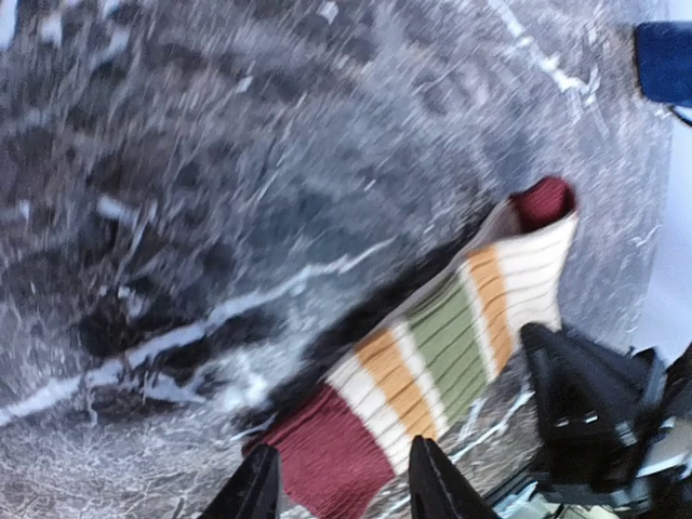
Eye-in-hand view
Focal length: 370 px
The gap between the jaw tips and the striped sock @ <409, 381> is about 52mm.
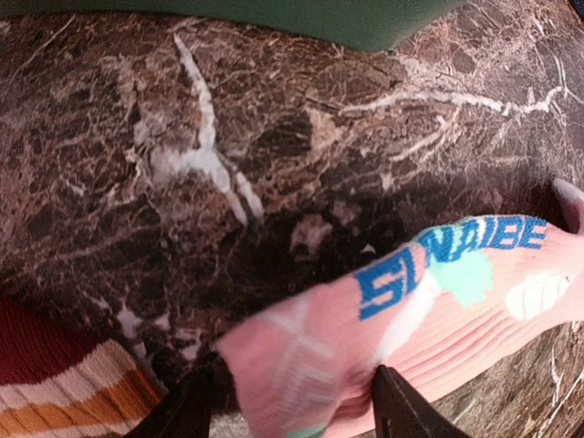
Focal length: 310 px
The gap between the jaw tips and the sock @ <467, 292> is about 72mm.
